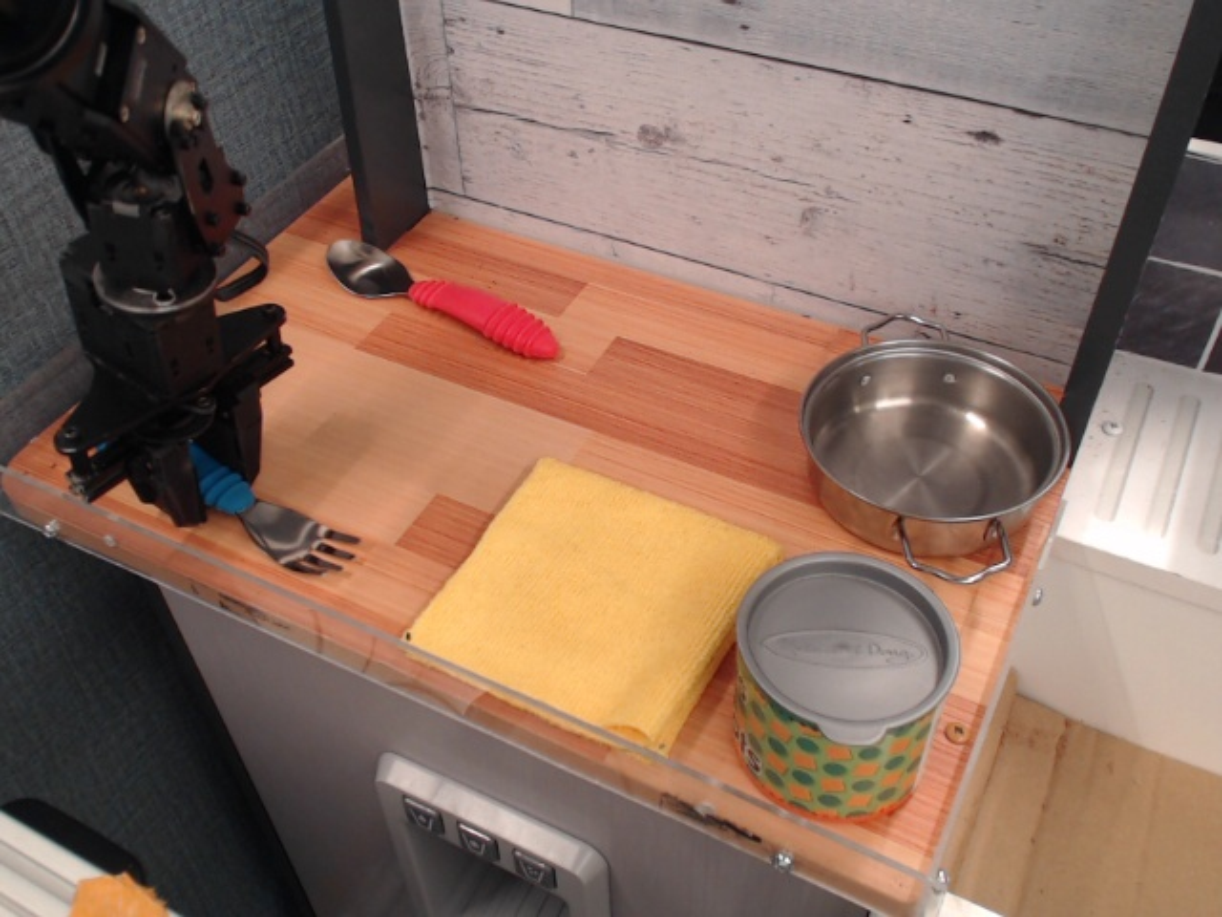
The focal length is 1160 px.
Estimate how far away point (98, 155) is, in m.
0.354
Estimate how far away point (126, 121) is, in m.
0.330
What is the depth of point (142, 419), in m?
0.417
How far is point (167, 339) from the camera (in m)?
0.407
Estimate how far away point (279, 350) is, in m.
0.474
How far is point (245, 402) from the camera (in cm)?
45.4
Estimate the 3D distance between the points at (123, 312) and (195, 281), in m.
0.026
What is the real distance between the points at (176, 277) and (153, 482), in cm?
8.6
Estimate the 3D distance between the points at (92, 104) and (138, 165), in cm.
3.2
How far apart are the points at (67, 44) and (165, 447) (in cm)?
17.8
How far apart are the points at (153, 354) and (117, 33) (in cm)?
11.7
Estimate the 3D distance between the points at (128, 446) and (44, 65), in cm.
17.6
